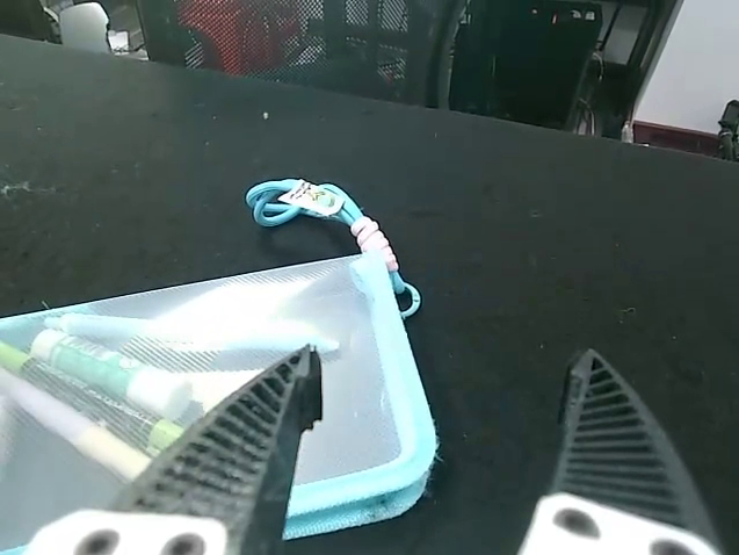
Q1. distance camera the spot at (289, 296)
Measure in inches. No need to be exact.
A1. 12 inches

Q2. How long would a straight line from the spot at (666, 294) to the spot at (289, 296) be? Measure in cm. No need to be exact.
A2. 22 centimetres

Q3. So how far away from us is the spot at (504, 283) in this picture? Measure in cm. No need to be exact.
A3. 31 centimetres

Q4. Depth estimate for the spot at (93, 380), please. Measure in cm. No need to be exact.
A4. 27 centimetres

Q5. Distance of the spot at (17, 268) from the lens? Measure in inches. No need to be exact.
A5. 13 inches

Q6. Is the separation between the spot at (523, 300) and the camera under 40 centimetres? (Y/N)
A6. Y

